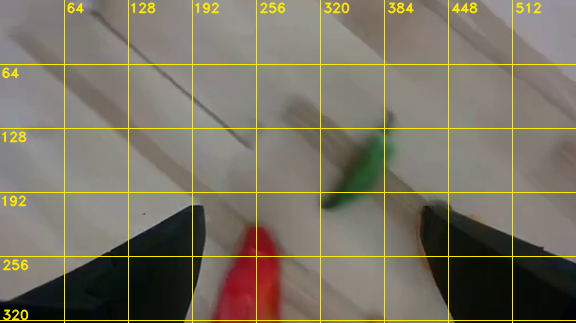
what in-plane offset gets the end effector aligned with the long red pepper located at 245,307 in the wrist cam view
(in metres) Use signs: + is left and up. [0.033, -0.081]
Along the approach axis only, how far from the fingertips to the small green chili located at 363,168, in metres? 0.088
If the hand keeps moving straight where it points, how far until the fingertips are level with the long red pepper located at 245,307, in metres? 0.055
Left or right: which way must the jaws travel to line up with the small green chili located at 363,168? right
